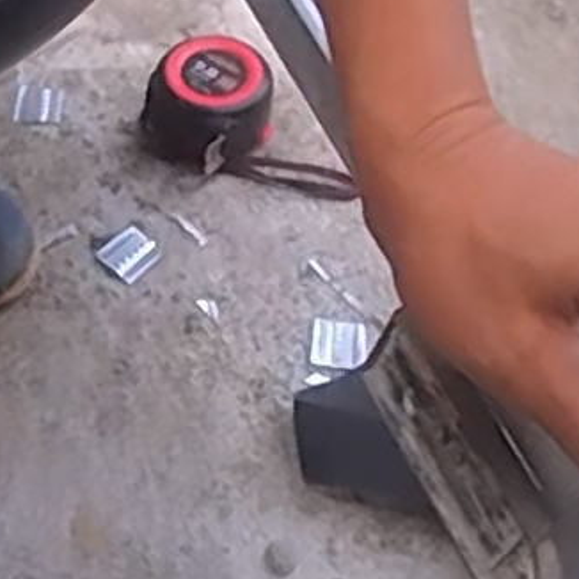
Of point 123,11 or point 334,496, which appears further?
point 123,11

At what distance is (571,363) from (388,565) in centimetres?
28.4

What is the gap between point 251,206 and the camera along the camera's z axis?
67.0 centimetres

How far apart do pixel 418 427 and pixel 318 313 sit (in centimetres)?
23.8

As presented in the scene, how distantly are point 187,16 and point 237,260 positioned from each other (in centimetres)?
20.8

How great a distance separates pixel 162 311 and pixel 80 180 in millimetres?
106

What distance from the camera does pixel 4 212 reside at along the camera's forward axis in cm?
60.9

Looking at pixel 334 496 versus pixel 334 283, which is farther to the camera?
pixel 334 283

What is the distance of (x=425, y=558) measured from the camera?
1.799 ft

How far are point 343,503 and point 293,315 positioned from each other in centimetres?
11.2

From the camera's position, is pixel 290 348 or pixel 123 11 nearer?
pixel 290 348

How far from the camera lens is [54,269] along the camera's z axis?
2.063ft

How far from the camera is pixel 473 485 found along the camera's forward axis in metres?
0.369

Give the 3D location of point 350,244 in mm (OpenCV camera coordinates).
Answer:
(35, -26, 657)

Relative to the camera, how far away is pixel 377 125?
0.307m

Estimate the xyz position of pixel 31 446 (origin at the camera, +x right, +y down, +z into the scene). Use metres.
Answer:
(-0.127, 0.077, 0.565)

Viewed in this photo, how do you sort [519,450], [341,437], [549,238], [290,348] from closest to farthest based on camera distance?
[549,238] → [519,450] → [341,437] → [290,348]

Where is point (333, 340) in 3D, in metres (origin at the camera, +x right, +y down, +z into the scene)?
(0.023, 0.027, 0.614)

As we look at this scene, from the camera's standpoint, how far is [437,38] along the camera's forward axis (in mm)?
298

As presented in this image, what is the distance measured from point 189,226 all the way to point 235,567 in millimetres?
203

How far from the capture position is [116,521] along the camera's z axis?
54.2 cm

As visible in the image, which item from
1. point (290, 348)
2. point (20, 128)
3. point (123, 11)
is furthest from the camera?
point (123, 11)

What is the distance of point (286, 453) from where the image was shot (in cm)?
57.2
